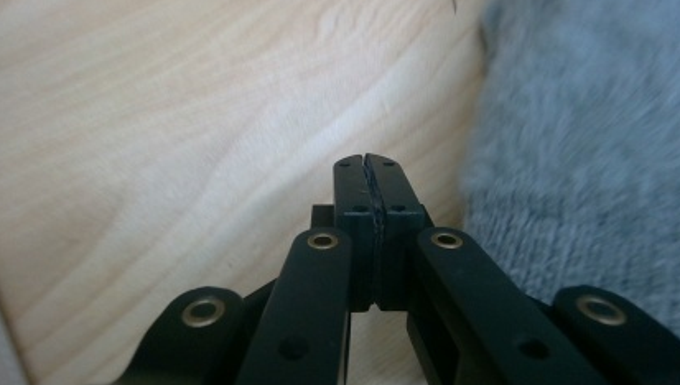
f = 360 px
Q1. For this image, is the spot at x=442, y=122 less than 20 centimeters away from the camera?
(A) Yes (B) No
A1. A

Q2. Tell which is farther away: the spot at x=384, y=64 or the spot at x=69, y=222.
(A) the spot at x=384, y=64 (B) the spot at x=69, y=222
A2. A

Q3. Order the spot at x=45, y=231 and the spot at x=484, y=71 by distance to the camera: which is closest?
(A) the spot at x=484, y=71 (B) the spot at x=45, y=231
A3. B

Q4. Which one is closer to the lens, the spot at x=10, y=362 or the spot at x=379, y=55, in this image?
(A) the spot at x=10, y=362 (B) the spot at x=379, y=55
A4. A

